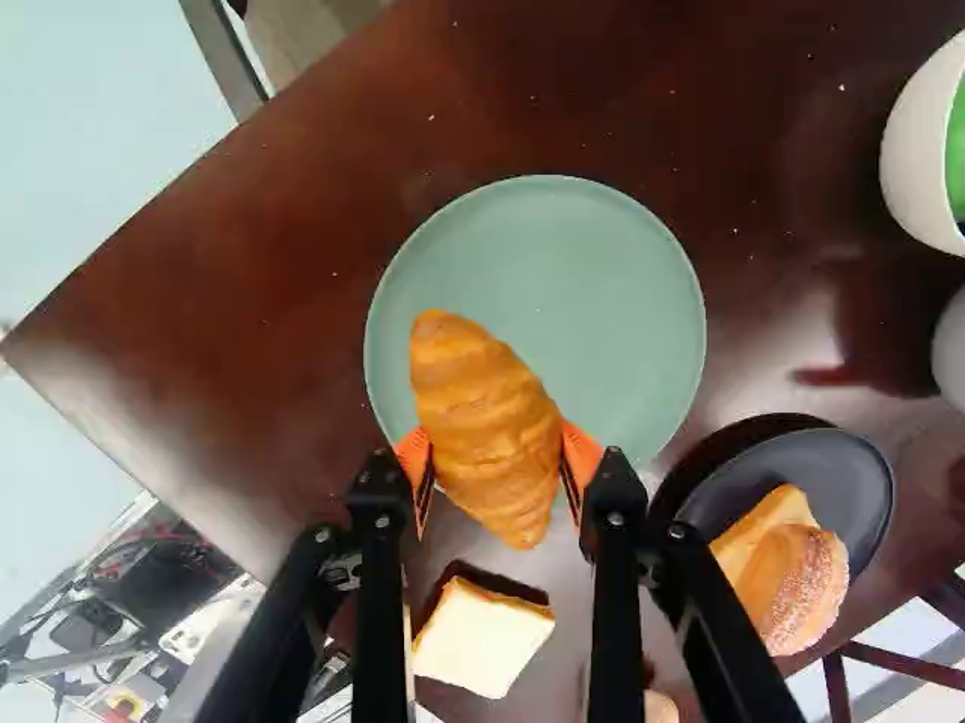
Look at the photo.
> Quick check: the croissant wider than 5in?
Nope.
> Of the plate and the croissant, which lies nearer to the camera? Reply in plain English.
the croissant
